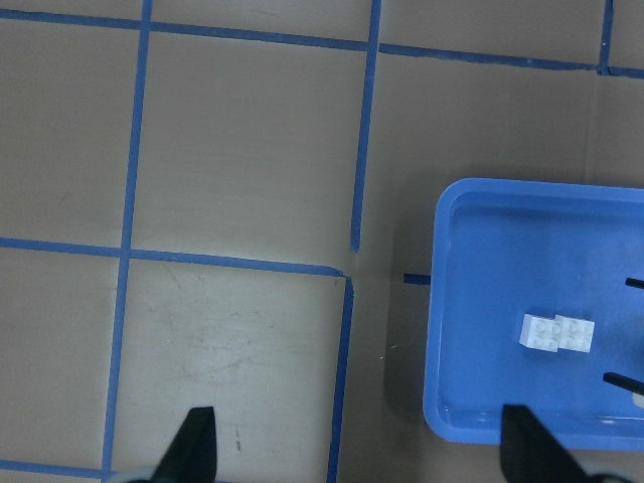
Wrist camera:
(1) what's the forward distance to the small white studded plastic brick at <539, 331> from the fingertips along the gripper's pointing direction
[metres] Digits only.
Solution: 0.315
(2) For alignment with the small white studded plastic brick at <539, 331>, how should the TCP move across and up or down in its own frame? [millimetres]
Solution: right: 206, down: 69
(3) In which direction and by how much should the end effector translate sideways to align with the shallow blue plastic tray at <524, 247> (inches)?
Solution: right: 7.8
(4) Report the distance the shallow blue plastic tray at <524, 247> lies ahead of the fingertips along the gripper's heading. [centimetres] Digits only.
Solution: 34.1
